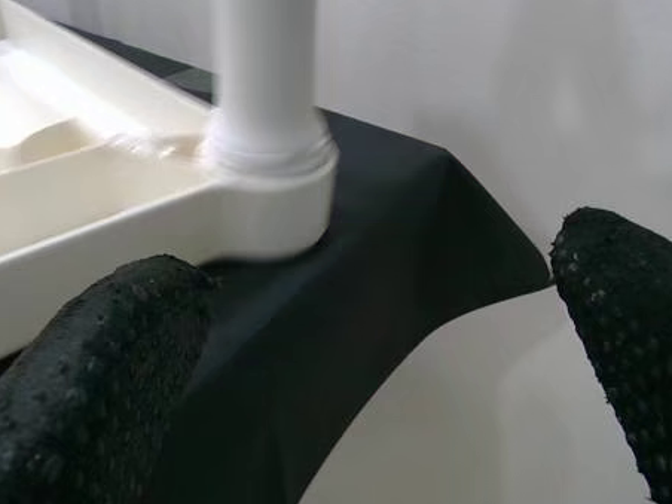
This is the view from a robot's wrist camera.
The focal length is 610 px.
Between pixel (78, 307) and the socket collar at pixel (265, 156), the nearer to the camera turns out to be pixel (78, 307).
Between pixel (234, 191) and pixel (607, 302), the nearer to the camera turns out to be pixel (607, 302).
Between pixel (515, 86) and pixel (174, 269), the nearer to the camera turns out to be pixel (174, 269).
